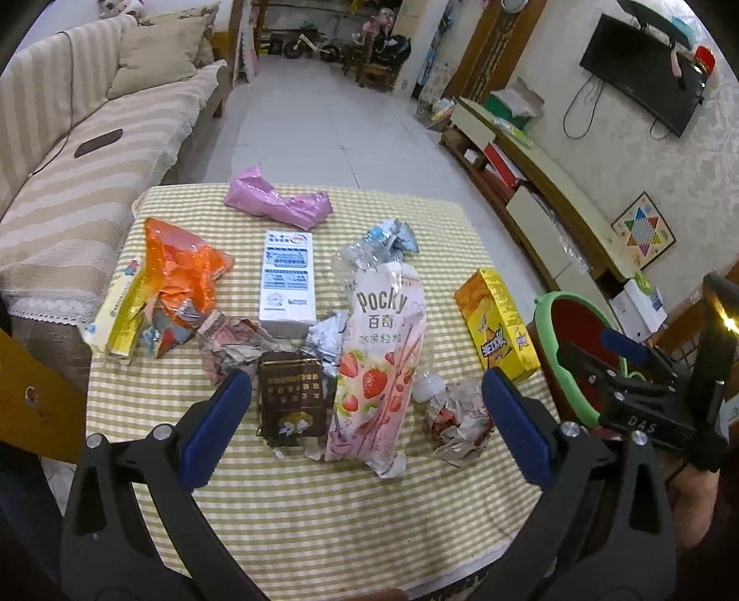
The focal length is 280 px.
Operator: Work out how far the surface at (x=270, y=122) is from the camera's viewpoint. Use a full sentence.
Robot: The distance between the lens and the surface at (x=270, y=122) is 1436 mm.
Operator: i need the depth for the table located at (x=323, y=509)
Use a full sentence.
Robot: From the viewpoint of this photo, the table located at (x=323, y=509) is 180 mm away.
Operator: From this vantage point, how far off is the surface at (x=406, y=426)? Use a full sentence.
Robot: The surface at (x=406, y=426) sits 242 mm from the camera.
Operator: Is the surface at (x=502, y=155) less than 2100 mm away from where the picture was taken?
Robot: Yes.
Operator: What's the depth to the surface at (x=308, y=97)? Use a full sentence.
Robot: The surface at (x=308, y=97) is at a depth of 1845 mm.
Operator: In this picture, how far from the camera is the surface at (x=514, y=422)? Use a full sentence.
Robot: The estimated depth of the surface at (x=514, y=422) from the camera is 80 mm.
Operator: What distance is the surface at (x=511, y=211) from the camera at? Use a full sentence.
Robot: The surface at (x=511, y=211) is at a depth of 1312 mm.
Operator: How far does the camera sit from the surface at (x=530, y=409)? Use a full sentence.
Robot: Along the camera's viewing axis, the surface at (x=530, y=409) is 77 mm out.
